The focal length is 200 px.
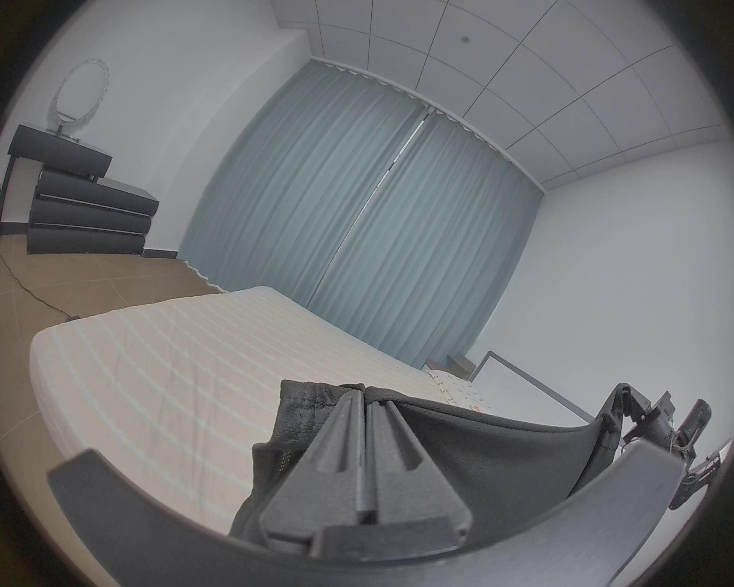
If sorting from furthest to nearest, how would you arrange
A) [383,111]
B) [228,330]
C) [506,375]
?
[383,111] > [506,375] > [228,330]

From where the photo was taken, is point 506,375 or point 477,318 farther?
point 477,318

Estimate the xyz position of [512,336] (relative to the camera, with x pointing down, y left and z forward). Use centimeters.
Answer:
(38.1, -129.5, 149.6)

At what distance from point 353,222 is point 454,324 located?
141.2 cm

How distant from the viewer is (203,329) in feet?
1.912

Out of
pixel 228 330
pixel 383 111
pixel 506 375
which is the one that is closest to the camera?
pixel 228 330

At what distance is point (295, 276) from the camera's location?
1773mm

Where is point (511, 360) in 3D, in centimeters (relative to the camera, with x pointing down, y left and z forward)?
(55.9, -120.1, 136.2)

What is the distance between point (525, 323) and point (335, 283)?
173.6cm

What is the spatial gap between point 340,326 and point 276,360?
1149 mm

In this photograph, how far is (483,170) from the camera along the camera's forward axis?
5.657 ft

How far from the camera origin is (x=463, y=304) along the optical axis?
6.183 feet

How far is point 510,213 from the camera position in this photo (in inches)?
70.27

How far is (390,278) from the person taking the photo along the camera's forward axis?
71.49 inches

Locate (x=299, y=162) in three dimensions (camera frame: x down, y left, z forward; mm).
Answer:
(-1264, 647, 1644)

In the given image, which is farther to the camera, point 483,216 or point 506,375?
point 483,216

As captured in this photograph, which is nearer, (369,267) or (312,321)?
(312,321)

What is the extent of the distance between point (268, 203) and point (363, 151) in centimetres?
103.7

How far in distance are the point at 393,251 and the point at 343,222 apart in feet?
1.726

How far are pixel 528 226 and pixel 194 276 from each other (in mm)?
3687

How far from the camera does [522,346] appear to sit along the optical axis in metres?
1.334

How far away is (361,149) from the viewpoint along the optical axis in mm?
1655

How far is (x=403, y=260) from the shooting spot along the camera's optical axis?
1.801 m
